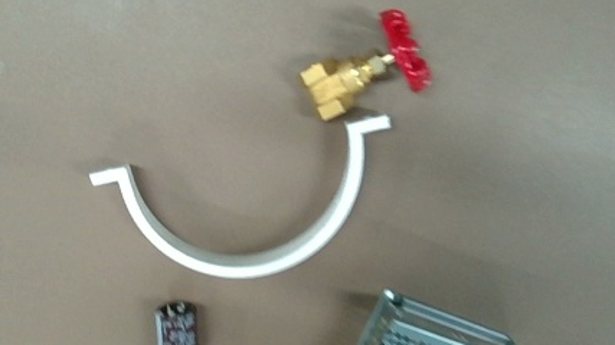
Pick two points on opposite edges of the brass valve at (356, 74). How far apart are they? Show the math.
Real span ≈ 5.3 cm
Endpoints: (312, 97), (392, 57)
Span in pixels = √((392 − 312)² + (97 − 57)²) = 89 px
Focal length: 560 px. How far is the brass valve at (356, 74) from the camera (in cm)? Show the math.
Depth = focal length × real span / span in pixels = 560 × 5.3 / 89 = 33.3 cm
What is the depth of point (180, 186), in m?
0.393
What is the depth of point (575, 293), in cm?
39.6
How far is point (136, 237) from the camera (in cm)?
40.6
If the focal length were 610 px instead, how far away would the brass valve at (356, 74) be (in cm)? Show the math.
Depth = focal length × real span / span in pixels = 610 × 5.3 / 89 = 36.3 cm
